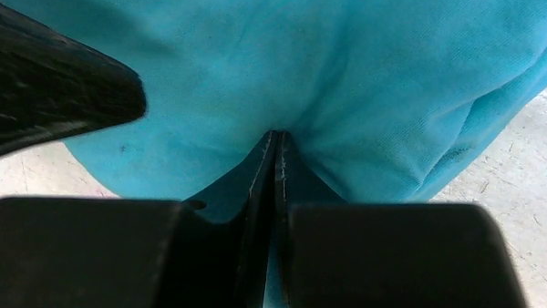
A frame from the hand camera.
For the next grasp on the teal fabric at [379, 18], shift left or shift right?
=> right
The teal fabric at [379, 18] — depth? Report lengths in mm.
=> 117
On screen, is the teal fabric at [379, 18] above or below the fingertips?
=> above
